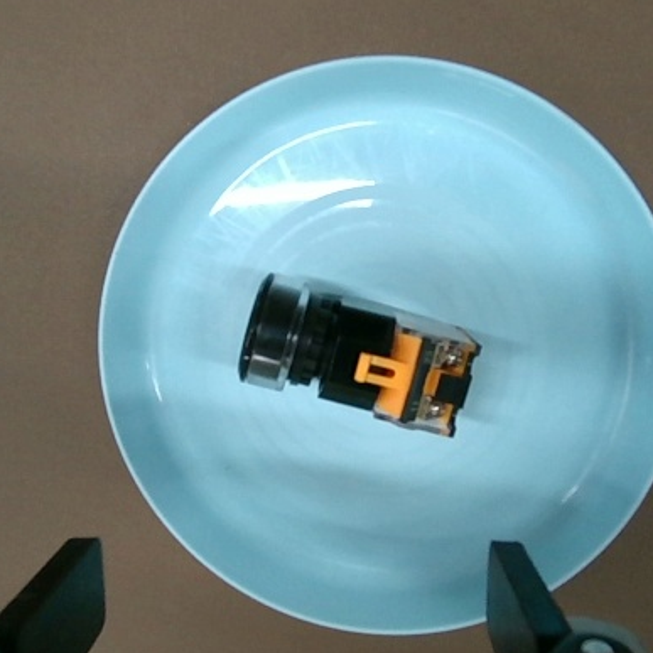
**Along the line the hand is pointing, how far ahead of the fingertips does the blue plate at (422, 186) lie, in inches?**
2.2 in

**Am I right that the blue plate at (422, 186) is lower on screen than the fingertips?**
no

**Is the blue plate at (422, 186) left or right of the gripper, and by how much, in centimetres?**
3.8 cm to the right

